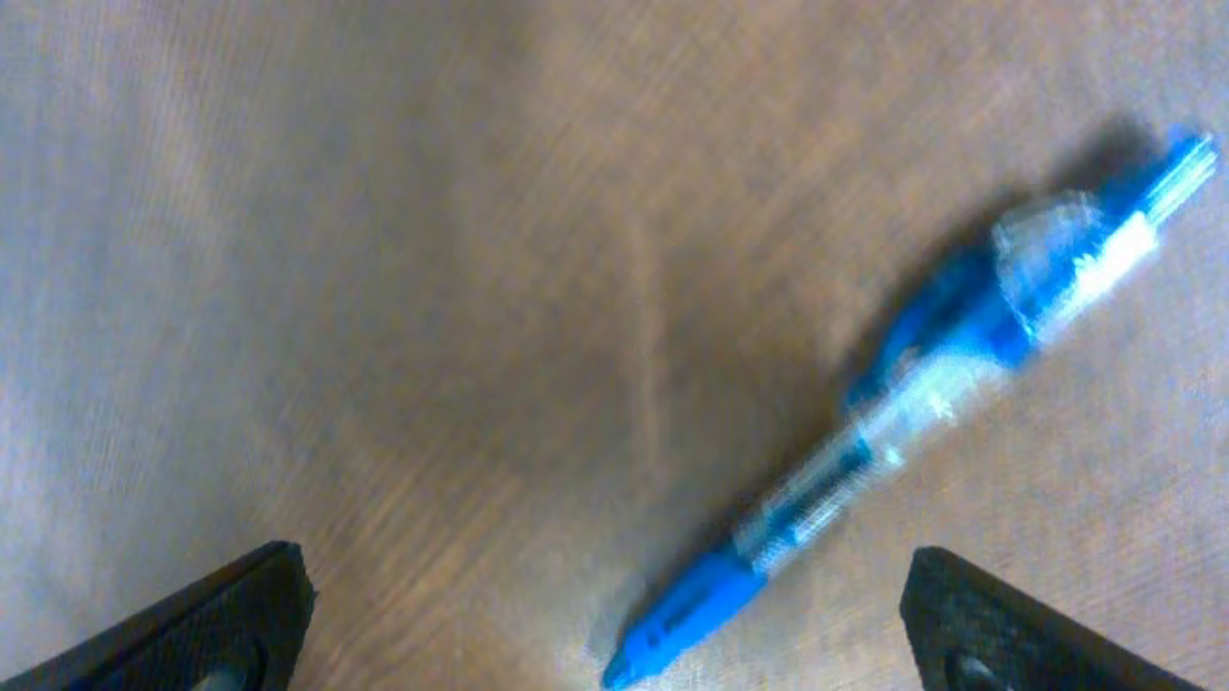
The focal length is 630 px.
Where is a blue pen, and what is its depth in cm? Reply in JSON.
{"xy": [1005, 296], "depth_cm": 8.5}
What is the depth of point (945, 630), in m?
0.08
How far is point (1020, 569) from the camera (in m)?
0.10
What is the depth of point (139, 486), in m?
0.21
